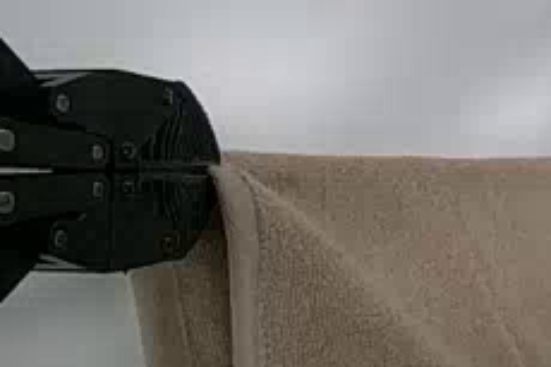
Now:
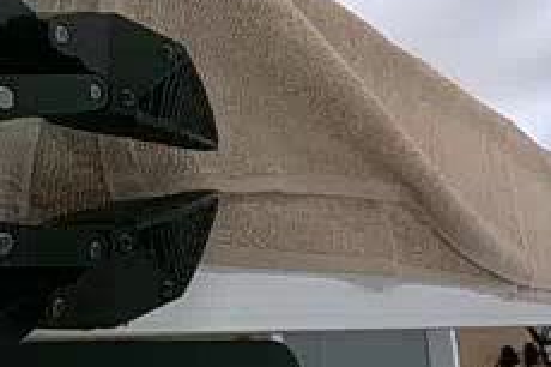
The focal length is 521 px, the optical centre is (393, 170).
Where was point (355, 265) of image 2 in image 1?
out of view
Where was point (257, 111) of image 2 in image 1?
[371, 332]
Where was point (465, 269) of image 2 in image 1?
out of view
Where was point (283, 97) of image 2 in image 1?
[387, 300]
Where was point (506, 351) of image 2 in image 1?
out of view
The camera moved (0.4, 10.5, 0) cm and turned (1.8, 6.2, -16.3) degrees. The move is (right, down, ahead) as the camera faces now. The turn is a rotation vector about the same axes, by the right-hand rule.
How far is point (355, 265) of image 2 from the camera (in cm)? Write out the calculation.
In image 1: out of view, so can't triangulate
Depth by eye ≈ 28.3 cm
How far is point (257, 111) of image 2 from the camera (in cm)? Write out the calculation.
In image 1: (371, 332)
Lens distortion: small
Without the rotation = (371, 332) rotated by (-1.8, -6.2, 16.3) degrees = (266, 331)
Parallax in y = 331 - 111 = 220 px
Pixels from centre = 331 - 170 = 161 px
Depth = (focal length * move down - pixels from centre * move ahead) / parallax = (521 * 10.5 - 161 * 0) / 220 = (5470.5 - 0) / 220 = 5470.5 / 220 = 24.9 cm
